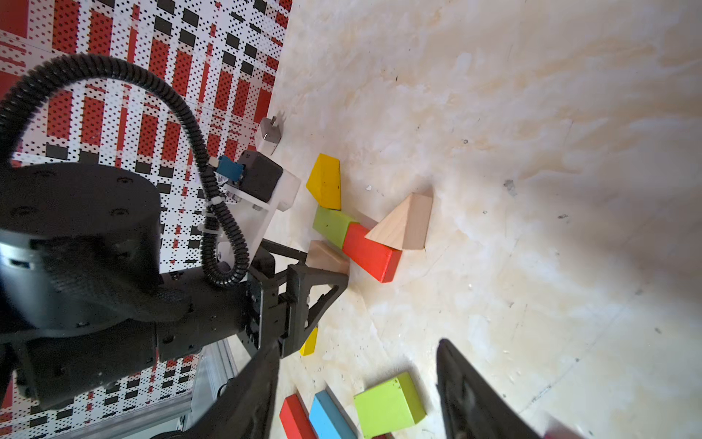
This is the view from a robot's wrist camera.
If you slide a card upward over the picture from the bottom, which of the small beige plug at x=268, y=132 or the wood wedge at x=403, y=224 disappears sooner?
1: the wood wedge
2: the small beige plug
1
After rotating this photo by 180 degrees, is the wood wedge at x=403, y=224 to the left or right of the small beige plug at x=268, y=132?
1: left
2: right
1
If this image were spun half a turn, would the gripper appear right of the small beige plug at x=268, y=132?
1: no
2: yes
1
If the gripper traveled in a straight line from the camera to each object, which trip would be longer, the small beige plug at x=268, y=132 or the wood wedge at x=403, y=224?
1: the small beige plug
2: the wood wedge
1
